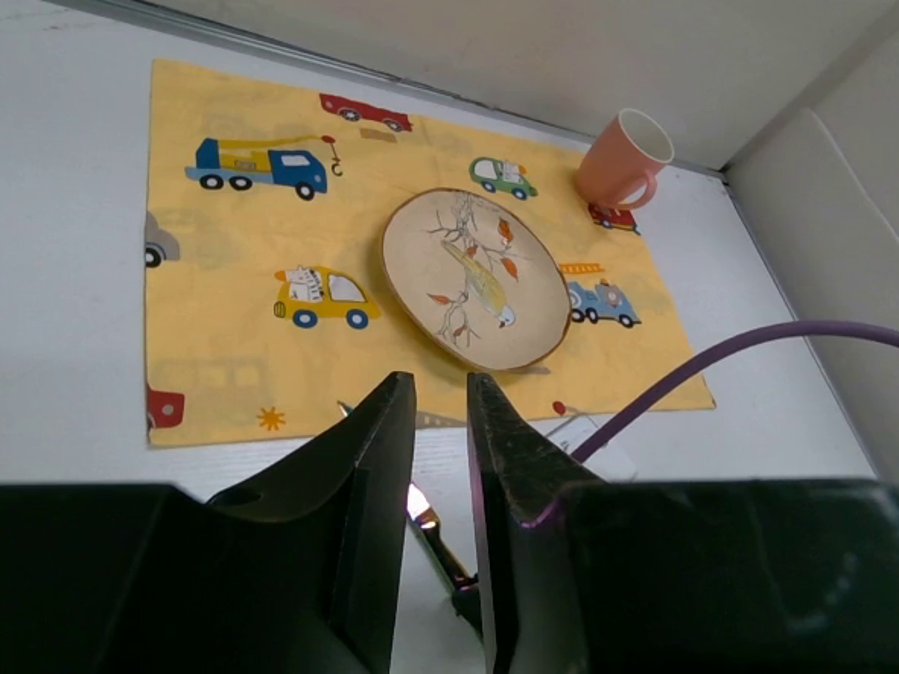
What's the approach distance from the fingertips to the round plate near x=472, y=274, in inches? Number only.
12.2
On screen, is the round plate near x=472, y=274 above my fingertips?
yes
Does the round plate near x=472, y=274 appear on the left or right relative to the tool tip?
right
